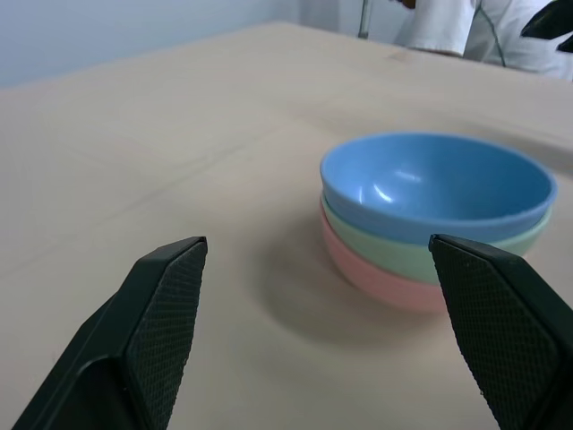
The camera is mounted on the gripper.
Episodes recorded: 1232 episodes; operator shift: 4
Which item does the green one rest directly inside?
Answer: The green bowl rests inside the pink bowl.
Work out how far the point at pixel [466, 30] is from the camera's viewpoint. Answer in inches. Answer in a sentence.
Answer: The image puts the point at pixel [466, 30] at a depth of 33.8 in.
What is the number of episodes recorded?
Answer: 1232 episodes
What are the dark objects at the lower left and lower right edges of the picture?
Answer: The gripper's fingers
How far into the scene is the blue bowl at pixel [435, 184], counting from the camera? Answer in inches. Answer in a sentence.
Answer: In this image, the depth of the blue bowl at pixel [435, 184] is roughly 10.8 in.
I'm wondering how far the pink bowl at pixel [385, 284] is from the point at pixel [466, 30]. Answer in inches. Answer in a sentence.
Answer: The pink bowl at pixel [385, 284] lies at a distance from the point at pixel [466, 30] of about 35.6 in.
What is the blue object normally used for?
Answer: It is normally used for holding food or other contents.
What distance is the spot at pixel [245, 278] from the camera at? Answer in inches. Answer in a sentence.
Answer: The image puts the spot at pixel [245, 278] at a depth of 9.8 in.
